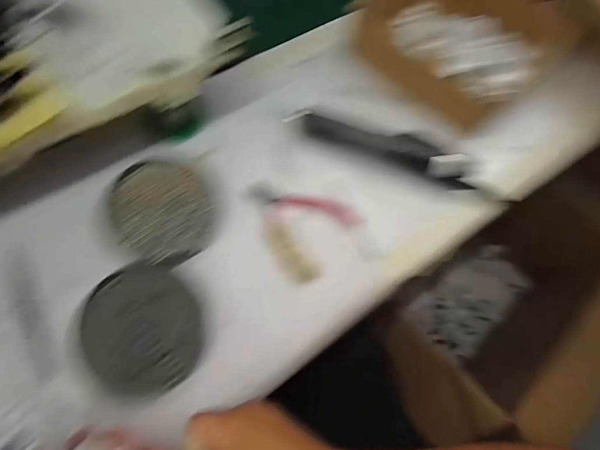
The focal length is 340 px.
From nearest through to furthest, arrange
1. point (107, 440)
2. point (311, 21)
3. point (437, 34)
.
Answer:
point (107, 440) → point (437, 34) → point (311, 21)

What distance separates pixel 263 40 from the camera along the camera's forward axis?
0.544m

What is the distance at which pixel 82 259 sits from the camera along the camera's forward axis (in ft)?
1.070

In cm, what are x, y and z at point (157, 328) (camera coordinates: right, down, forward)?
(-12.9, 9.4, 30.7)

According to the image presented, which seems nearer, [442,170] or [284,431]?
[284,431]

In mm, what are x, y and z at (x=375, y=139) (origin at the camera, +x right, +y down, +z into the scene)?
(89, -101, 401)

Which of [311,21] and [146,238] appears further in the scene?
[311,21]

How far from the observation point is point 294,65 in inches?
16.77

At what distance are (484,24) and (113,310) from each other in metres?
0.564

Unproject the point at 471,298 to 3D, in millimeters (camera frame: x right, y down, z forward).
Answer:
(525, 225, 1038)

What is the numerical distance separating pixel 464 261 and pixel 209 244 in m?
0.937

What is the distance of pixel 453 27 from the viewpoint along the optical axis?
0.465 meters

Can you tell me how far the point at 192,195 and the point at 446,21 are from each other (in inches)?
16.43

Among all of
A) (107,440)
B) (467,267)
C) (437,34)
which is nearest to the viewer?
(107,440)

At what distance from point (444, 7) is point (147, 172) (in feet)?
1.466

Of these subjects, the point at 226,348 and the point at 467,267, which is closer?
the point at 226,348

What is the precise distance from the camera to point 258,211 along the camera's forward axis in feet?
1.180

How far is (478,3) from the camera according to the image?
1.478ft

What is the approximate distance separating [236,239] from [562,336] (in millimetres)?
855

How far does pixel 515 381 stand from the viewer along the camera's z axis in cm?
86.0

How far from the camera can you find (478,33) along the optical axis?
1.492ft

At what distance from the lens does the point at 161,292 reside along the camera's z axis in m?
0.321

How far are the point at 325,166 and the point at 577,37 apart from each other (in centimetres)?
34.1
